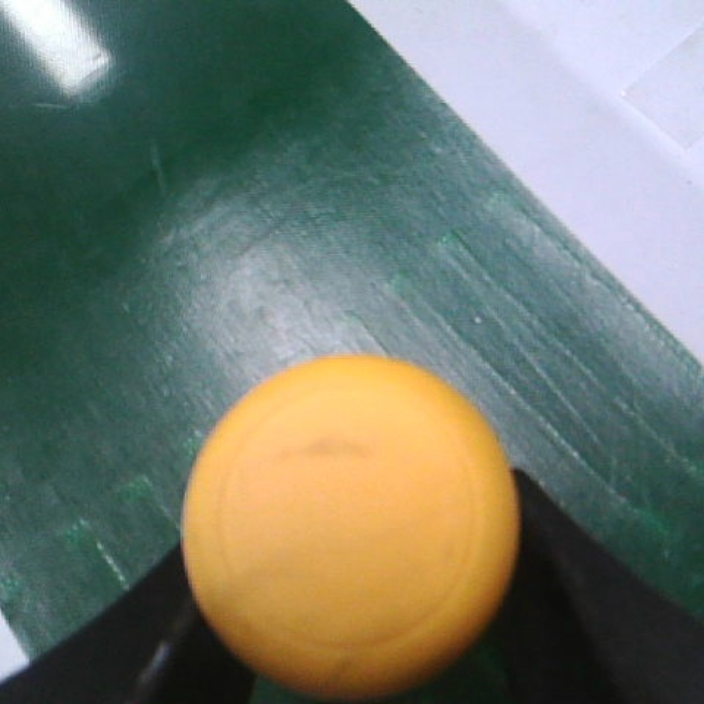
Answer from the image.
Prompt: For a 2 centimetres opening, is the yellow button located at column 351, row 512 narrow enough? True or false?
Response: False

Prompt: Tell me how far into the scene the yellow button located at column 351, row 512 sits, measured from the camera. Give it in centimetres. Just the number.
Response: 7.5

